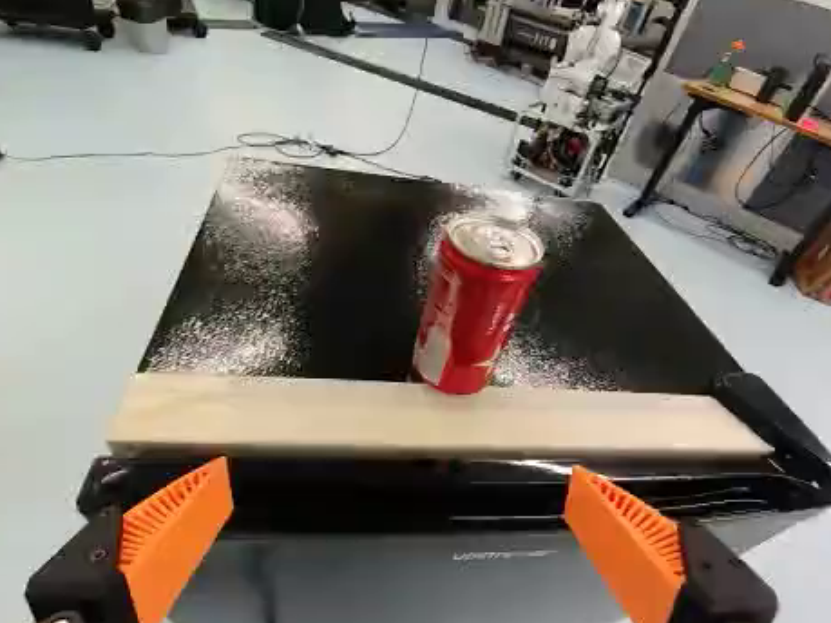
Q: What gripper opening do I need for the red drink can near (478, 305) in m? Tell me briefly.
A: It's about 0.052 m across.
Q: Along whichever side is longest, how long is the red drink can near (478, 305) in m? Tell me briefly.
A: I make the red drink can near (478, 305) about 0.110 m.
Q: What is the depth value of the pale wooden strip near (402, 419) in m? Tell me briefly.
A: It's about 0.272 m away.
